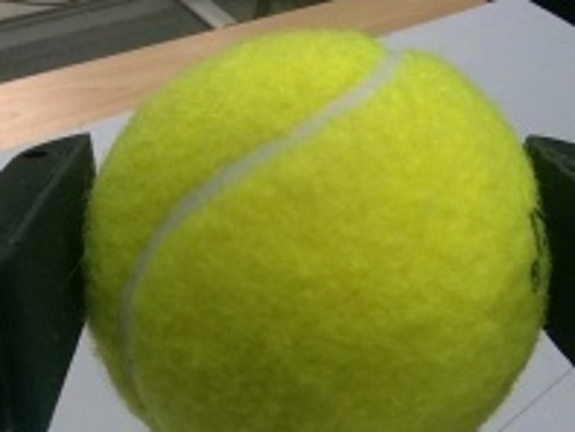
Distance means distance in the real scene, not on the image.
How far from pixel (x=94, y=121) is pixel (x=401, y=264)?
16.1 inches

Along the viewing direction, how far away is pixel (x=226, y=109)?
3.3 inches

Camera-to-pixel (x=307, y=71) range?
3.3 inches

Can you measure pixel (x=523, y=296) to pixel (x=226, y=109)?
1.8 inches

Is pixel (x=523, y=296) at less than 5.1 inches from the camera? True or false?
true

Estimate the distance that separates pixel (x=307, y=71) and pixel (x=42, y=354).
2.0 inches

